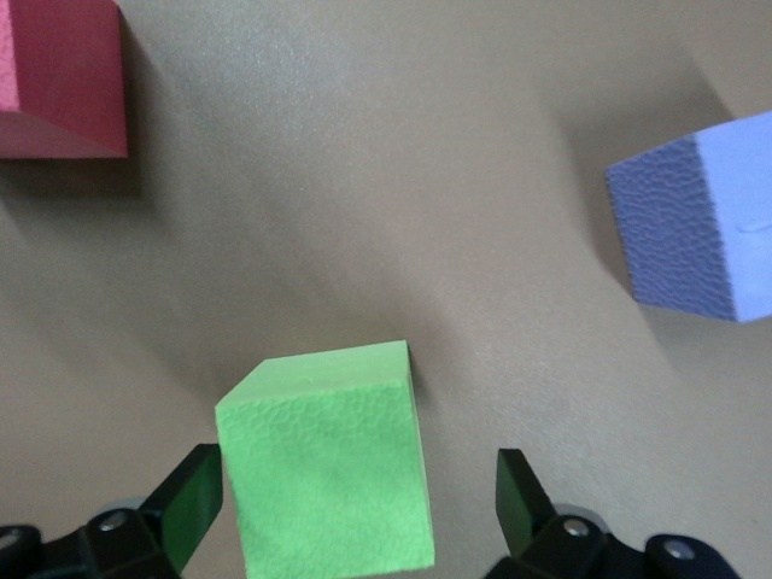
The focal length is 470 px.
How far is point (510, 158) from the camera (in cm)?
19.4
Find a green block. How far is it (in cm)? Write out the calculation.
Pixel: (320, 439)
Endpoints: (231, 479), (421, 453)
Apparent size = √((421 − 231)² + (479 − 453)²) = 192 px
Physical size ≈ 5.5 cm
Distance = focal length × physical size ÷ apparent size = 470 × 5.5 ÷ 192 = 13.5 cm
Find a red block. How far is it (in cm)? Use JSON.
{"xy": [63, 111], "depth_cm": 14.3}
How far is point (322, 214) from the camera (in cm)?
19.3
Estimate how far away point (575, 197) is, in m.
0.197
